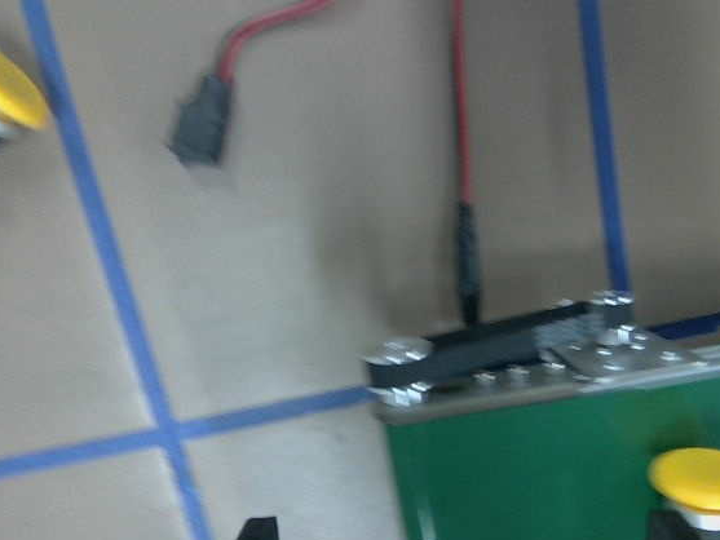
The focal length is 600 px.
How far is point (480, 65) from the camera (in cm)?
27.8
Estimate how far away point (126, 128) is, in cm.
26.9
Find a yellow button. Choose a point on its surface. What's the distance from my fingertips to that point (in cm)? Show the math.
Where the fingertips would meet: at (457, 527), depth ≈ 16.0 cm
Yellow button: at (705, 478), depth ≈ 23.8 cm
Ahead = object depth - fingertip depth = 23.8 - 16.0 = 7.8 cm
Right of the fingertips ≈ 10.5 cm
Down from the fingertips ≈ 0.9 cm
Total distance = √(ahead² + right² + down²) = √(7.8² + 10.5² + 0.9²) = 13.1 cm
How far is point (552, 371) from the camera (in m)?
0.245
